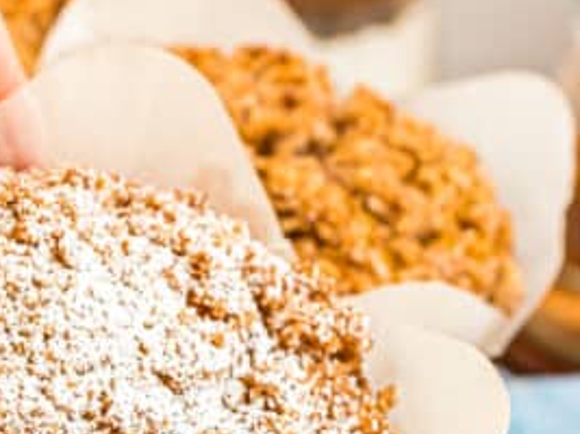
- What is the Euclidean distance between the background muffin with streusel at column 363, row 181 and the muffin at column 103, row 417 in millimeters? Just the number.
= 89
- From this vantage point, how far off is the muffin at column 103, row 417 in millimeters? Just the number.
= 329
